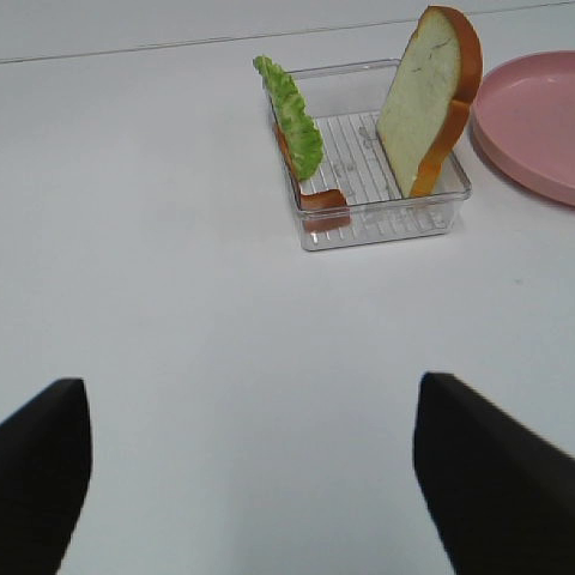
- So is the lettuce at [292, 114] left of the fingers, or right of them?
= right
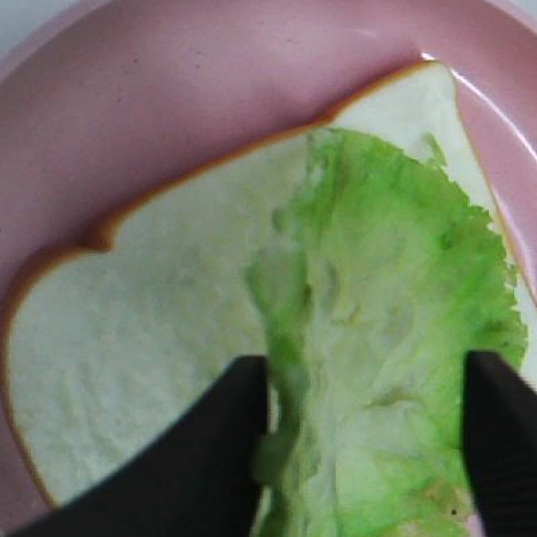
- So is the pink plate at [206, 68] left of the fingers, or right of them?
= left
